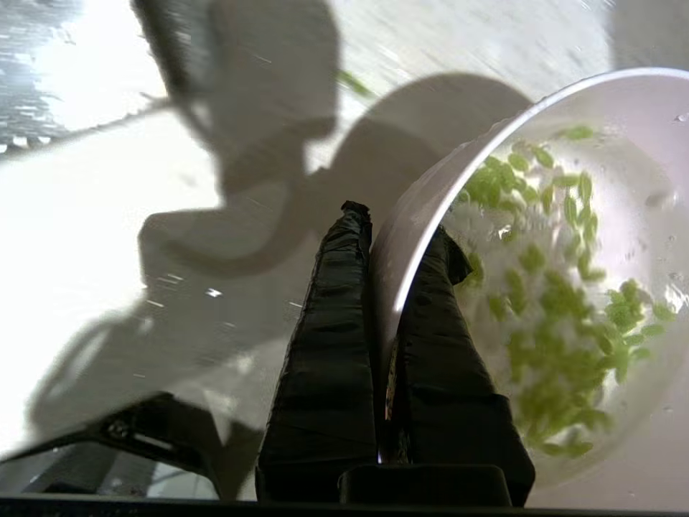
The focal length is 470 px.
(1) How far back from the lens is point (51, 420)? A rough figure will do.
Solution: About 19 centimetres
(2) How far back from the lens is point (14, 462)? A rough figure will do.
Solution: About 18 centimetres
(3) How far back from the lens is point (458, 107)? A rough figure will do.
Solution: About 22 centimetres
